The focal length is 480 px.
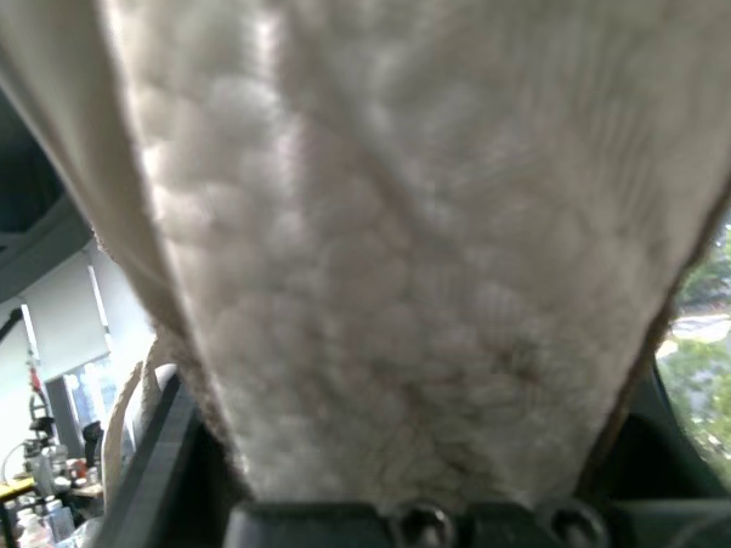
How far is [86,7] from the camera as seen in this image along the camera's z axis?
0.050 meters

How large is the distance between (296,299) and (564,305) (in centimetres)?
3.4

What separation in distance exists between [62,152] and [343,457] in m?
0.057

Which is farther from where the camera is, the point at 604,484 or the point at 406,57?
the point at 604,484

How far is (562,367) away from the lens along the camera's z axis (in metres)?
0.065

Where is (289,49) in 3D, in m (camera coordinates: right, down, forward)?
(-0.008, -0.023, 0.048)

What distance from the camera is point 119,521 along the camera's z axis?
6.0 cm

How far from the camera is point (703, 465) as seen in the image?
65mm

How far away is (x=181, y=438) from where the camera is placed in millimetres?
69

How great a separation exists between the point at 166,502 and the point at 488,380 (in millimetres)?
46

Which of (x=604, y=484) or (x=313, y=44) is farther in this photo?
(x=604, y=484)

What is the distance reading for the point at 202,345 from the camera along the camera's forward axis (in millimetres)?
64

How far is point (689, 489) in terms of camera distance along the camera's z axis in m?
0.063

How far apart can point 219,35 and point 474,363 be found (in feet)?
0.163

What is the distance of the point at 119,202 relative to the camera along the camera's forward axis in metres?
0.062

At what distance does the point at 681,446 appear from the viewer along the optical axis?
6.7 centimetres

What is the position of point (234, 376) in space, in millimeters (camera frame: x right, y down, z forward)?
(-18, 14, 64)

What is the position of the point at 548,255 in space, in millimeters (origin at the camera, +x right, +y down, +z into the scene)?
(22, -2, 58)

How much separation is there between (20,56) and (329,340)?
5.1 cm

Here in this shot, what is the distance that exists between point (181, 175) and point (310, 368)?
2.9 cm
